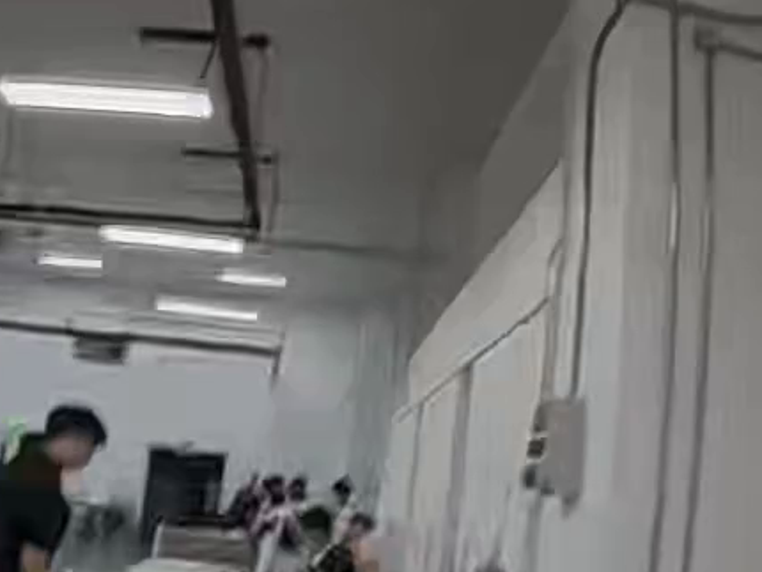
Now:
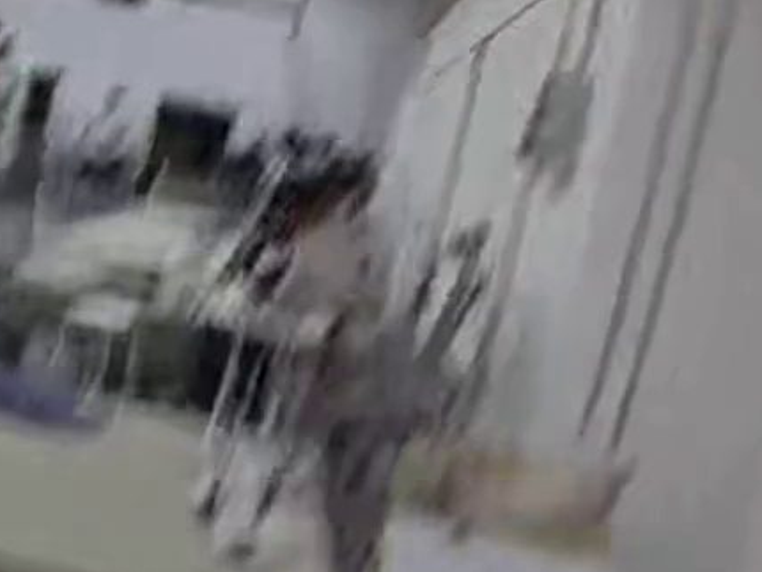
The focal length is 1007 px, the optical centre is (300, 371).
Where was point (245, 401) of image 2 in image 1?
out of view
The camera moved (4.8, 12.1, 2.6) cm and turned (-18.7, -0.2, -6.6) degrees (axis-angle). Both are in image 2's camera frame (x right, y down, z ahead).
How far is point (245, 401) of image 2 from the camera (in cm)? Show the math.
Same point in image 1: out of view, so can't triangulate
Estimated depth ≈ 406.5 cm
